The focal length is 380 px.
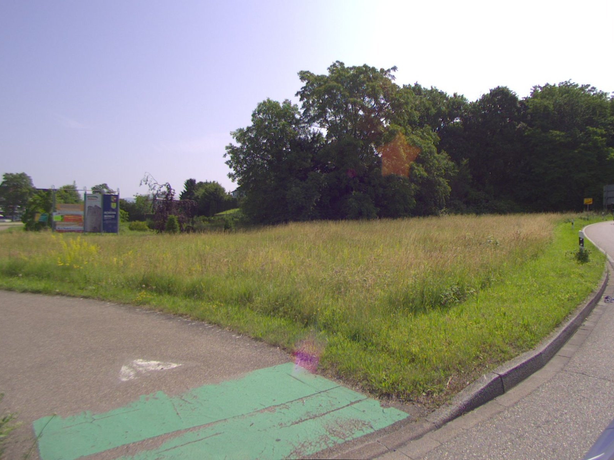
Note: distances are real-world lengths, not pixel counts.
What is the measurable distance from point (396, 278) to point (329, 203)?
127 feet

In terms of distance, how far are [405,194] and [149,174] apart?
27397 millimetres

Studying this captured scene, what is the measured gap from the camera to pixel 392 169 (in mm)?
48115

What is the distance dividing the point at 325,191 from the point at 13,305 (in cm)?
3843

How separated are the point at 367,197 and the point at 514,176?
113 ft

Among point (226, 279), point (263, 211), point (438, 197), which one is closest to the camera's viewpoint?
point (226, 279)

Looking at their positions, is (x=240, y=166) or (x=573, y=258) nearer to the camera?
(x=573, y=258)

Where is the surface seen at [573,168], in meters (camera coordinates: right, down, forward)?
(42.32, -9.36, 58.33)

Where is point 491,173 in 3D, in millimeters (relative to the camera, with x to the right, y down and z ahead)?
(31206, -9178, 63031)

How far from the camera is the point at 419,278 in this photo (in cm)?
615

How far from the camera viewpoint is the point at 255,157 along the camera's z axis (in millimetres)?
46677

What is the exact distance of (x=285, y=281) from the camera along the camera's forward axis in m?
6.67

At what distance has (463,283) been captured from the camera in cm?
670

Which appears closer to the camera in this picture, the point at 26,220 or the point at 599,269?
the point at 599,269

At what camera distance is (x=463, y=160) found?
62817 millimetres

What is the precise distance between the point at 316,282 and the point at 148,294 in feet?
10.7

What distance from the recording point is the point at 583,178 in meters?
56.5

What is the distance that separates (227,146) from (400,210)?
78.7 feet

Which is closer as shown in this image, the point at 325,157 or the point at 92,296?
the point at 92,296

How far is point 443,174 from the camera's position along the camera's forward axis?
184 feet

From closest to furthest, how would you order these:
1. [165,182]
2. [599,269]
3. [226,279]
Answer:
1. [226,279]
2. [599,269]
3. [165,182]

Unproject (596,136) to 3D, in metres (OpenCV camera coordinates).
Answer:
(45.62, -14.21, 57.81)

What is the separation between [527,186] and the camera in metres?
60.7
